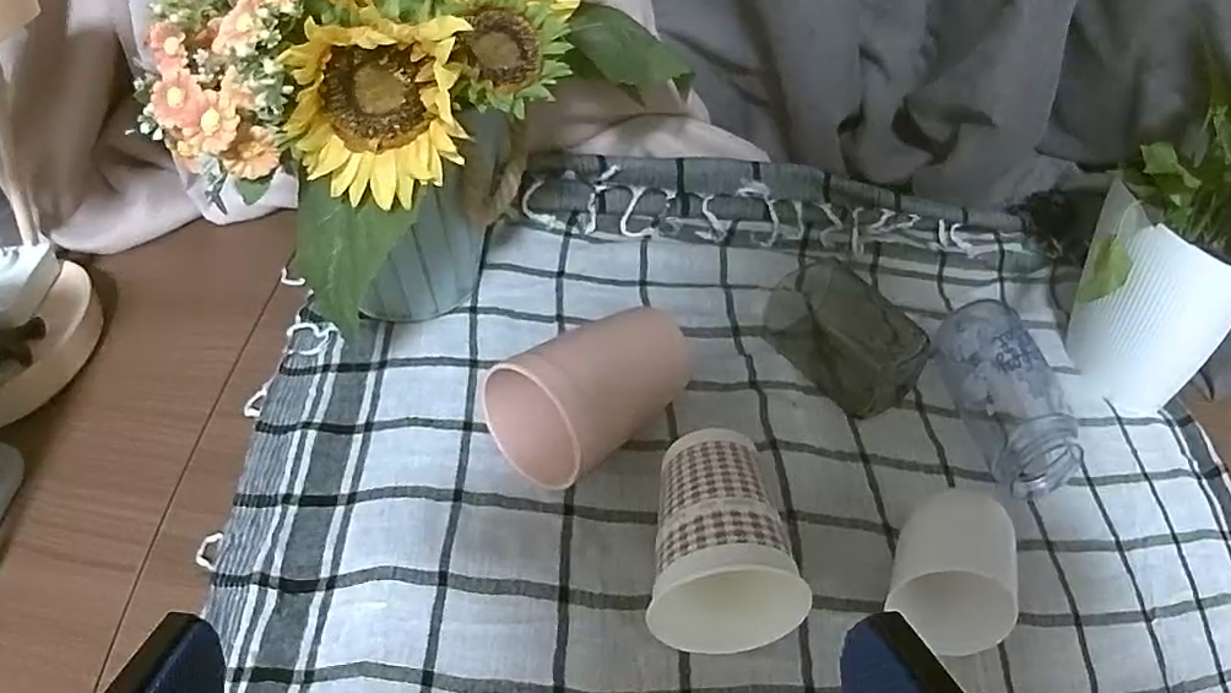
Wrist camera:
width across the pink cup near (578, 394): 0.066m
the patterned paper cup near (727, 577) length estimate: 0.106m
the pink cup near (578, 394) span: 0.123m
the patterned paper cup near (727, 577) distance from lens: 0.310m
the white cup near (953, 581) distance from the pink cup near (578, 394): 0.208m
